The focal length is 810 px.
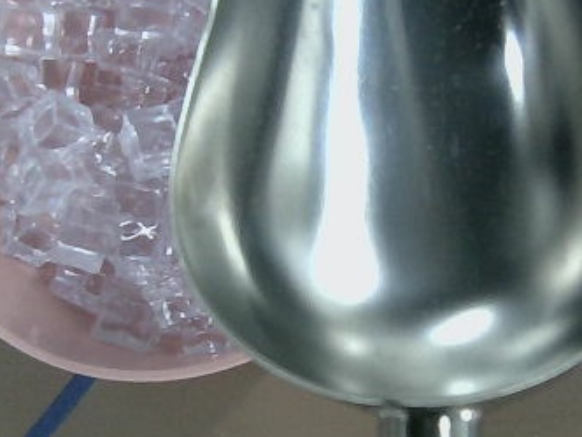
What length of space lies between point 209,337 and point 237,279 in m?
0.168

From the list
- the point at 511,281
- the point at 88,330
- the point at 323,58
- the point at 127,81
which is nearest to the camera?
the point at 511,281

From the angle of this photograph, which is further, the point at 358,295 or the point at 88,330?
the point at 88,330

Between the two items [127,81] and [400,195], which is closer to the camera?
[400,195]

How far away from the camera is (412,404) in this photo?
0.379 ft

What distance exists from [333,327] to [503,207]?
0.137 feet

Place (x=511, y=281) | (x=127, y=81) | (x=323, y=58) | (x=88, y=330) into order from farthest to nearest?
(x=127, y=81) → (x=88, y=330) → (x=323, y=58) → (x=511, y=281)

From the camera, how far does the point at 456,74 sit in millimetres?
172

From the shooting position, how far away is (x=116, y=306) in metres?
0.331

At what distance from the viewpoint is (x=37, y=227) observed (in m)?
0.338

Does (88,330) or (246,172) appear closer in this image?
(246,172)

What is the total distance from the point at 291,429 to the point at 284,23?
0.224 metres

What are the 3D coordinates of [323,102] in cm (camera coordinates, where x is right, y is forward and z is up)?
(0.7, 17.4, 2.4)

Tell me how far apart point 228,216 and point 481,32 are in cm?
6.5

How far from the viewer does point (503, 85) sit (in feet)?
0.554

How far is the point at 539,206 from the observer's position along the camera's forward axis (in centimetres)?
15.9

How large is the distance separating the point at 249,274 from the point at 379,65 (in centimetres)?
5.3

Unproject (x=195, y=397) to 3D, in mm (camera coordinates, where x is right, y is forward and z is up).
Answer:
(-44, 369, -82)

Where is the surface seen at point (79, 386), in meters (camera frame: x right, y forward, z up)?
(-0.098, 0.382, -0.079)

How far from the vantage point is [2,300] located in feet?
1.022

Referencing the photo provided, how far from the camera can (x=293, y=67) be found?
0.176m

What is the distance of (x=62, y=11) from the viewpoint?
34.9cm
